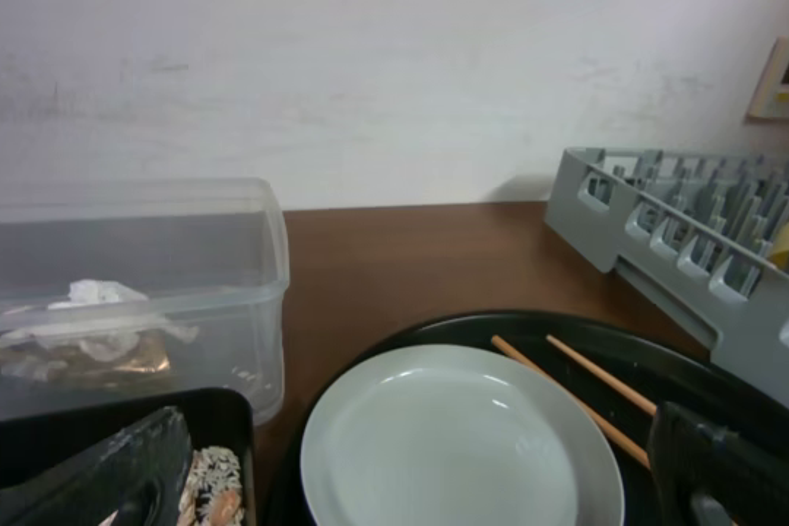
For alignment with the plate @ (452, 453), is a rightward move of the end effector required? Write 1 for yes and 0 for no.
1
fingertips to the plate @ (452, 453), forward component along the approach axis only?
about 14.6 cm
